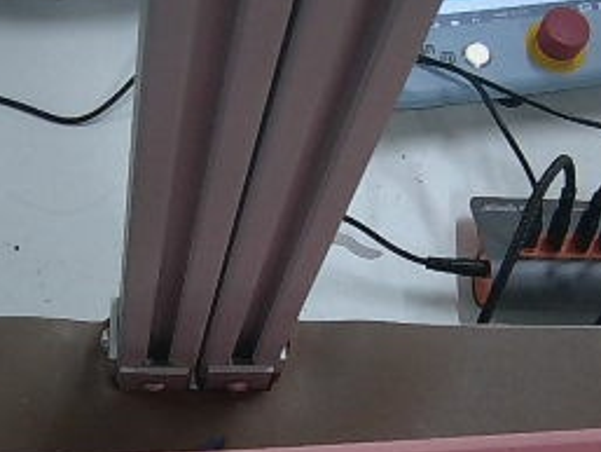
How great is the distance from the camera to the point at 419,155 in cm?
63.7

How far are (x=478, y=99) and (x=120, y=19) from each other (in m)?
0.213

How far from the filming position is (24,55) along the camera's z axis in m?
0.623

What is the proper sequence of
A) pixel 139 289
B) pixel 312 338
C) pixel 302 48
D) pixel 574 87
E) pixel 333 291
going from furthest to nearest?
pixel 574 87, pixel 333 291, pixel 312 338, pixel 139 289, pixel 302 48

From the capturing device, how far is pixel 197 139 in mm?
273

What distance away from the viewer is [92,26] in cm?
63.9

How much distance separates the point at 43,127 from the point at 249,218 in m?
0.323

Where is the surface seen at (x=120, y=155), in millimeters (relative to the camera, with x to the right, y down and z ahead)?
(-100, -39, 604)

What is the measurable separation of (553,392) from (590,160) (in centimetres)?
23.0

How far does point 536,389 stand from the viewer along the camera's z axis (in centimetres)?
46.3

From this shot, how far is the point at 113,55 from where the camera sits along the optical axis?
2.076 feet

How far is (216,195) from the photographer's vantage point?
294 mm

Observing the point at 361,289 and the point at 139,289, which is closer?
the point at 139,289

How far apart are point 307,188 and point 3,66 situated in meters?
0.363

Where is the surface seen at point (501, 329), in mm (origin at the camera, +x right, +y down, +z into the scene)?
(88, 45, 472)

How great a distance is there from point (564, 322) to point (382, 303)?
0.319ft

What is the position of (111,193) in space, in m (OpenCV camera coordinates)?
(-0.103, -0.018, 0.593)

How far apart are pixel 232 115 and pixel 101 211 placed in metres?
0.341

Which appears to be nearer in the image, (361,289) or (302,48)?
(302,48)

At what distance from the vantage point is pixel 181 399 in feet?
1.413

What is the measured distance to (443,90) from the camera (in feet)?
2.051

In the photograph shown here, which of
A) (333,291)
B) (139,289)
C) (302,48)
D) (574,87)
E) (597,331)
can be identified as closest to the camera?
(302,48)

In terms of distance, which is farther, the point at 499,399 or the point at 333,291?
the point at 333,291
